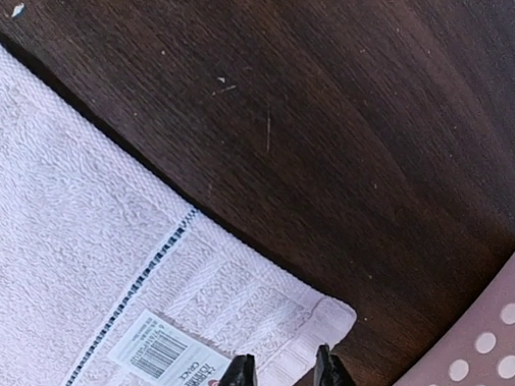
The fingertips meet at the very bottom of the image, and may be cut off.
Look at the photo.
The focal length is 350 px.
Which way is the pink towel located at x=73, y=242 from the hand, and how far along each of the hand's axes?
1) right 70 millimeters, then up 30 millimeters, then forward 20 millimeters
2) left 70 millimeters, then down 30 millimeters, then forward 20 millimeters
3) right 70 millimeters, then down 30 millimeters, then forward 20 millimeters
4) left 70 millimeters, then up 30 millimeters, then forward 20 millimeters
4) left 70 millimeters, then up 30 millimeters, then forward 20 millimeters
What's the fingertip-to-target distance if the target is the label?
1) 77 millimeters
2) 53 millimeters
2) 53 millimeters
